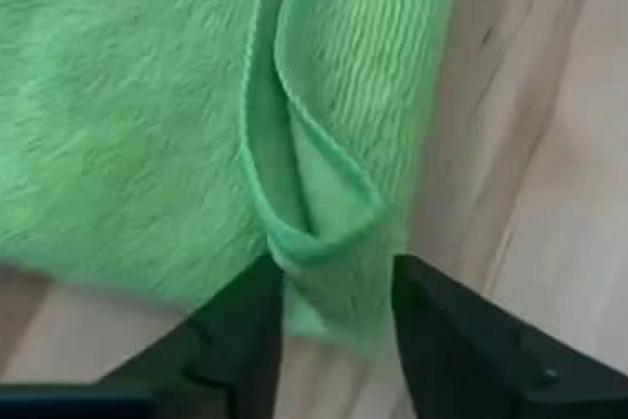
Relative to the jaws and in their own frame, the green towel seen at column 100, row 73 is 2 in to the left, 1 in up and 1 in forward.
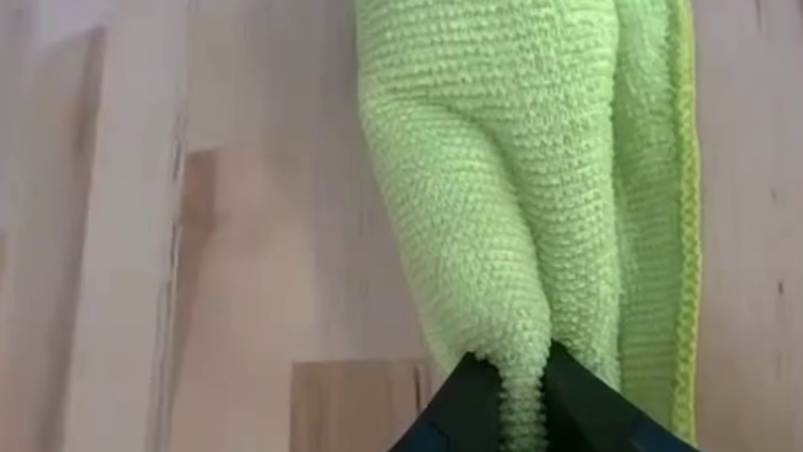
Relative to the jaws and in their own frame, the green towel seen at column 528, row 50 is 0 in to the right, 2 in up and 1 in forward.
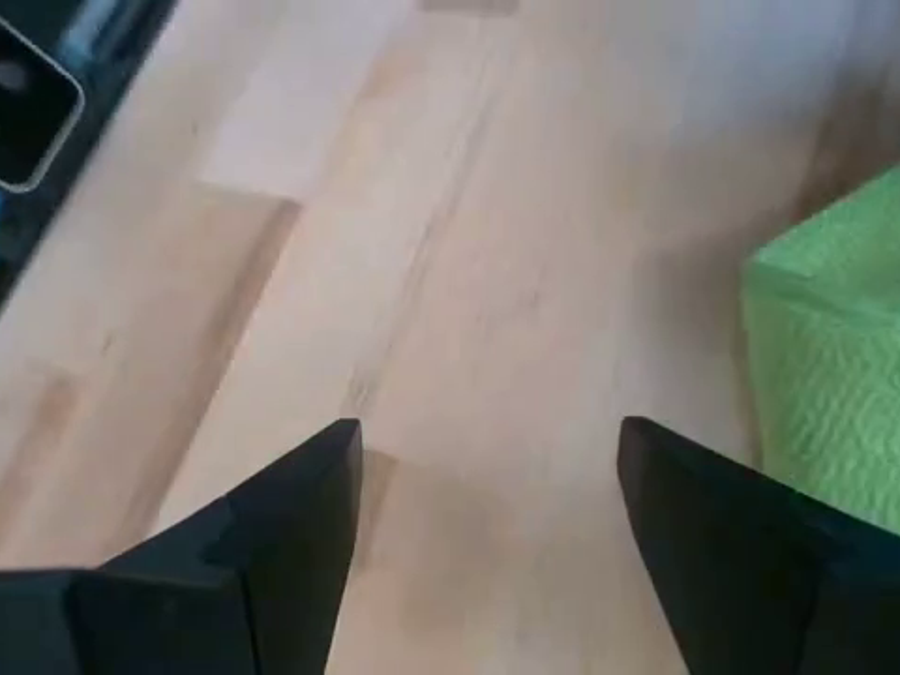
Relative to the jaws and in their own frame, the green towel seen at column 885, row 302 is 3 in to the right, 1 in up and 1 in forward.
